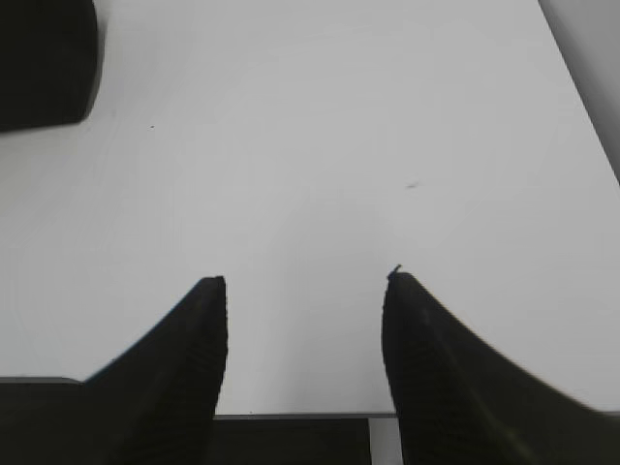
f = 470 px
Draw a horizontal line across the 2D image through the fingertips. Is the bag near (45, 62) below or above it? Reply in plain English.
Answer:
In the 2D image, the bag near (45, 62) is above the fingertips.
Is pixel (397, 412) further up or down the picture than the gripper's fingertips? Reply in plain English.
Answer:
In the picture, pixel (397, 412) appears further down.
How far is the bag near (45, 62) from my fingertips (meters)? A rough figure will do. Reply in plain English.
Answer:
From the fingertips, the distance to the bag near (45, 62) comes to 0.36 m.
